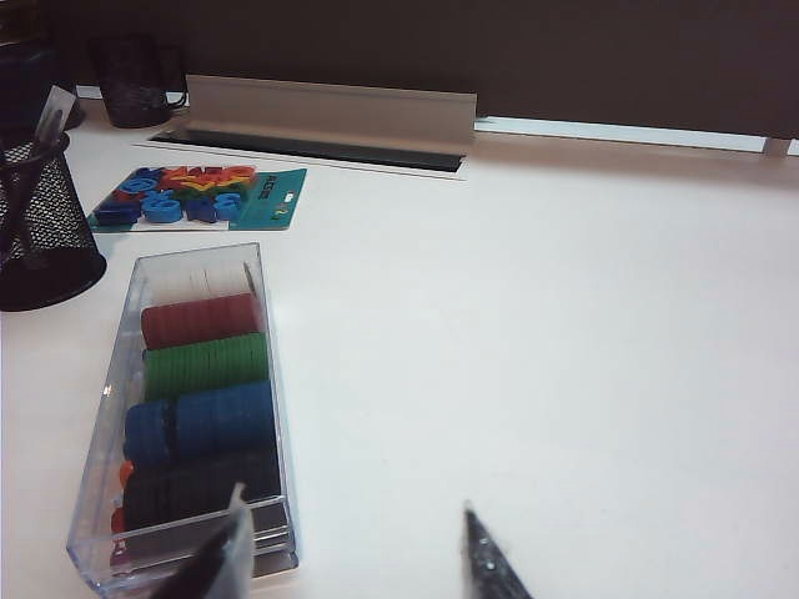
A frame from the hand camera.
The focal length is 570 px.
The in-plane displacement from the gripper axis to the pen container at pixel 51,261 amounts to 234 mm left and 97 mm down.
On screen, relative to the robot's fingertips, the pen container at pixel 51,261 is higher.
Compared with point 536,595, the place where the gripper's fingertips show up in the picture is higher.
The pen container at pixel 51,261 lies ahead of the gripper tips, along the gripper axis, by 271 mm.
